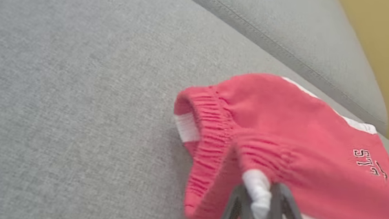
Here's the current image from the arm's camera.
the point at (85,107) camera range (millimetres) ... 198
farther object (the point at (9,4) | the point at (301,189)) ... point at (9,4)
farther from lens, the point at (101,157) or the point at (34,4) ... point at (34,4)
the point at (108,56) depth (millimetres) ... 238
depth of the point at (87,31) (millimetres) ... 245
